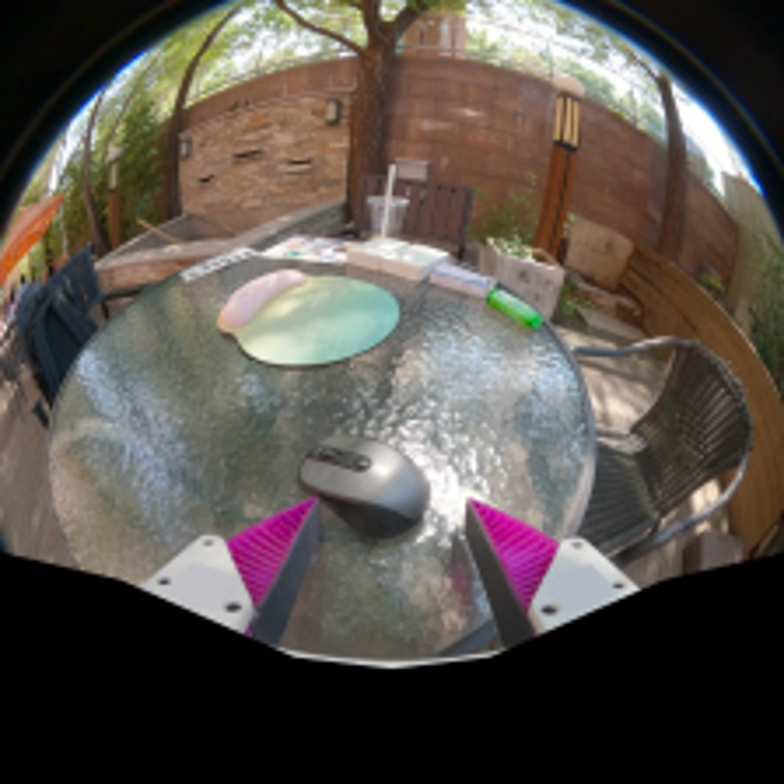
How wide is the mouse where the fingers would close on it in inches? 2.2
Give the depth of the mouse relative to the camera. Answer in inches. 7.5
